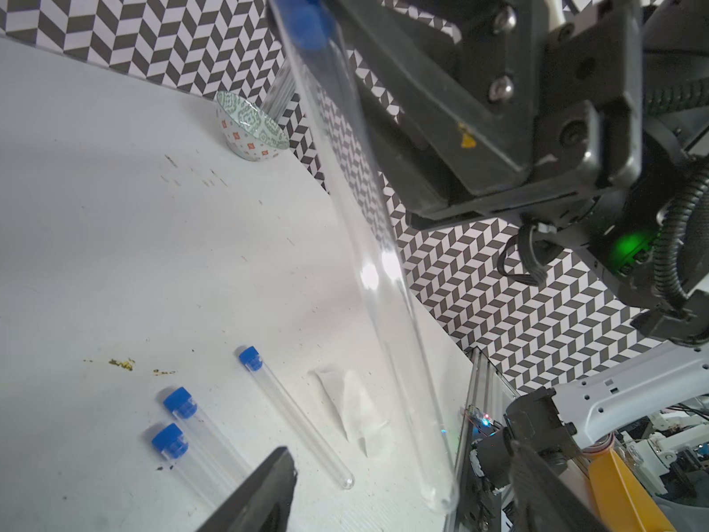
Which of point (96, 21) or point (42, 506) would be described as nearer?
point (42, 506)

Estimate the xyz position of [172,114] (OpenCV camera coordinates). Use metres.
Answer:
(-0.268, -0.209, 0.484)

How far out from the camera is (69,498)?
0.591 feet

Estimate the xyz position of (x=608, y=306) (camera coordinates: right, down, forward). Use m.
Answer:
(0.530, 0.078, 0.567)

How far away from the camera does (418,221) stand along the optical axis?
13.9 centimetres

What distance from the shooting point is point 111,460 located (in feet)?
0.66

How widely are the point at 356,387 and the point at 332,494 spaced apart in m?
0.12

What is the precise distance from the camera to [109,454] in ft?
0.66

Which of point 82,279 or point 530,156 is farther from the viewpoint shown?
point 82,279

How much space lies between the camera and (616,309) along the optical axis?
1.841 feet

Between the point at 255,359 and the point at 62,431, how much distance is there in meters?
0.13

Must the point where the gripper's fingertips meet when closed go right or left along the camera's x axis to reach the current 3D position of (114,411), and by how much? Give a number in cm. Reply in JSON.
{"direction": "left", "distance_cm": 17.3}

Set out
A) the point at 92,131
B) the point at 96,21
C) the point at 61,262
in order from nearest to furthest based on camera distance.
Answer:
the point at 61,262, the point at 92,131, the point at 96,21

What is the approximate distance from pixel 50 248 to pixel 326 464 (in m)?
0.29

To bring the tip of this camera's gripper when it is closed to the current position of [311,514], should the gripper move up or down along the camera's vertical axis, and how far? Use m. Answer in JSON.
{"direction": "down", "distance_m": 0.141}

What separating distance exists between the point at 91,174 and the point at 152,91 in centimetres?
22.8

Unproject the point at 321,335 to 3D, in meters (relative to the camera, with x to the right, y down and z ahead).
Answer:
(-0.040, 0.087, 0.387)

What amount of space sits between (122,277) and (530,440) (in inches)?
18.43

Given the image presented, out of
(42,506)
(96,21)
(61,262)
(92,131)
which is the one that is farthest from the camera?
(96,21)

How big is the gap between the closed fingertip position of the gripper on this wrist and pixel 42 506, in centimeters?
20.7

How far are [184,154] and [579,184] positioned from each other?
48.1 centimetres

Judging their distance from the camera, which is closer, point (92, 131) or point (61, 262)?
point (61, 262)

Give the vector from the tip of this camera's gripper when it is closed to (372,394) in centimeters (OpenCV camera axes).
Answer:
(1.4, 10.3, 28.7)

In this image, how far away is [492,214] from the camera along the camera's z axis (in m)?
0.12

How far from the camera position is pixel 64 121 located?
1.149 feet

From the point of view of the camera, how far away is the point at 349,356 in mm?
398

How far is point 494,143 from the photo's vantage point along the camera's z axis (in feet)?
0.28
